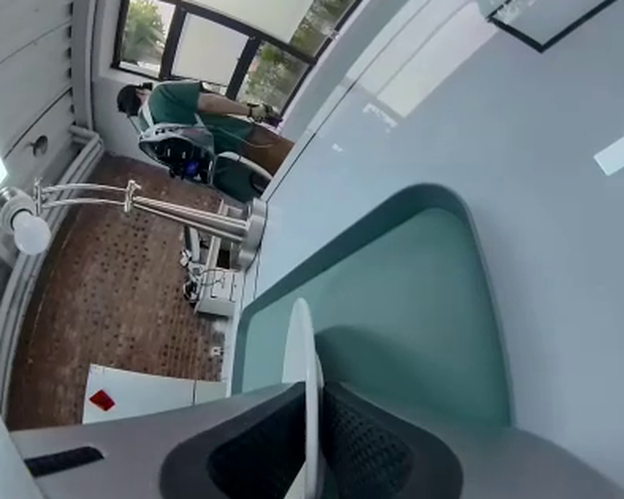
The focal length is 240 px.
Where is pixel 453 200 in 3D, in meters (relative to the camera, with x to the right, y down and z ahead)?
(0.065, -0.023, 0.099)

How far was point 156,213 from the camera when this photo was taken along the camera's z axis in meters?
0.40

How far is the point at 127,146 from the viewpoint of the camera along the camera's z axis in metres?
2.74

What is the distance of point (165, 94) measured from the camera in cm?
107.6

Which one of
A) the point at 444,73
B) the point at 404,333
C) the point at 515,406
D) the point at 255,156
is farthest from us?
the point at 255,156

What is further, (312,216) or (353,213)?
(312,216)

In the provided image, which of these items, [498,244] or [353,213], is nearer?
[498,244]

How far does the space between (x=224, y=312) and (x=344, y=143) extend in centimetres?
254.5

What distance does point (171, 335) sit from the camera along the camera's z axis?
228.3 cm

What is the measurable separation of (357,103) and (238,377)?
386 mm

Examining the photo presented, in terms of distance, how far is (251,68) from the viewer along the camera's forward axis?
7.626 ft

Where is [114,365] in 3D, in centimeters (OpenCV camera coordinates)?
(-199.4, 111.0, 185.7)

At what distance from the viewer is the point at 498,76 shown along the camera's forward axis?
101 mm

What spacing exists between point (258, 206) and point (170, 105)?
1.18 m

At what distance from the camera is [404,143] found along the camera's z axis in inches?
6.34

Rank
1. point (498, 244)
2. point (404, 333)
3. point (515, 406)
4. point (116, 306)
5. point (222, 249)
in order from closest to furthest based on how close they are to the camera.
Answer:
point (515, 406)
point (498, 244)
point (404, 333)
point (116, 306)
point (222, 249)

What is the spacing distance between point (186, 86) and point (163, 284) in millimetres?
2108

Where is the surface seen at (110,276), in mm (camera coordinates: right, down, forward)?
(-2213, 253, 2186)

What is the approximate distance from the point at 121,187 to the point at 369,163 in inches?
142.69

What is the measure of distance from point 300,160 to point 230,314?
249.3 centimetres

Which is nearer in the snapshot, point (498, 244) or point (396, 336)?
point (498, 244)

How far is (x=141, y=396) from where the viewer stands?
1441mm

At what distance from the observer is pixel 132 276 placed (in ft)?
7.62
